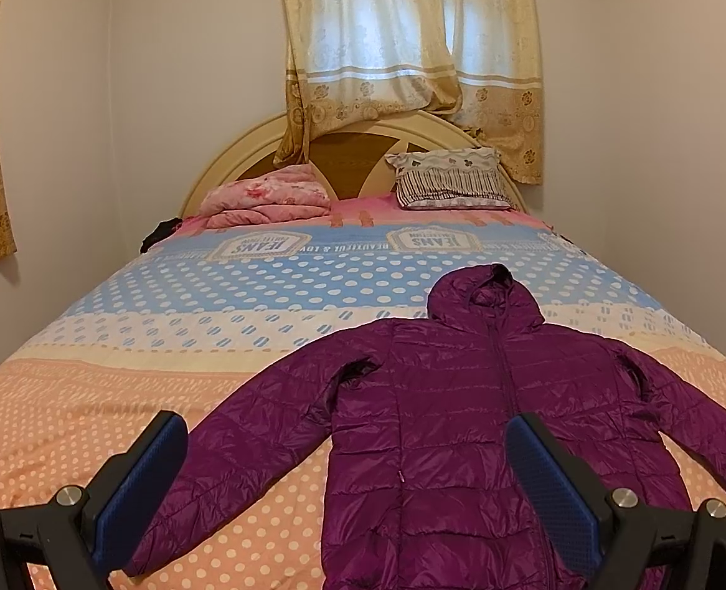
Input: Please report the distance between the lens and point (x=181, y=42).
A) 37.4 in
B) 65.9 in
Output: B)
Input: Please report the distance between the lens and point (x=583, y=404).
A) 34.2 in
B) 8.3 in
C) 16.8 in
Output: C)
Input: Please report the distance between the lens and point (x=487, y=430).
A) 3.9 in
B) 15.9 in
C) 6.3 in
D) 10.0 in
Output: B)
